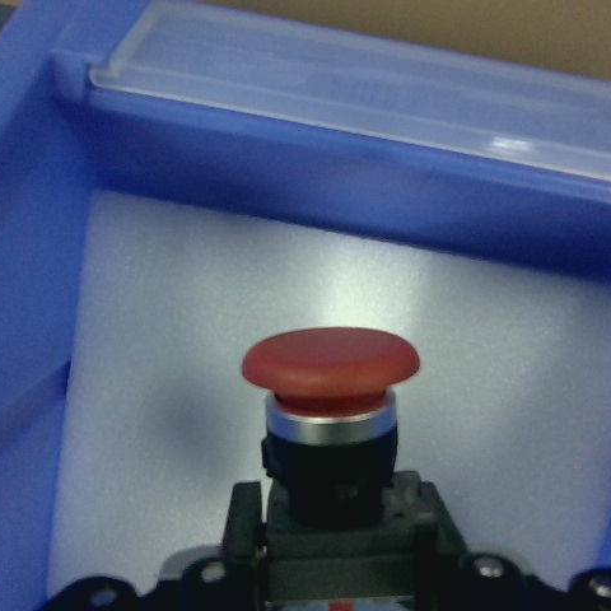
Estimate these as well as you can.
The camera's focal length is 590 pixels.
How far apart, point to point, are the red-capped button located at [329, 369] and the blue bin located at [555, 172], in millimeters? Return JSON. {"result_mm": 70}
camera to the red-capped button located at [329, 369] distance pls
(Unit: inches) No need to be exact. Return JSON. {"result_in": 5}
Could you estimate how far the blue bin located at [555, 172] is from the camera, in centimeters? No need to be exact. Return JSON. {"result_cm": 14}
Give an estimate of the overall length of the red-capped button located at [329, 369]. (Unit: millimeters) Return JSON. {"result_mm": 42}
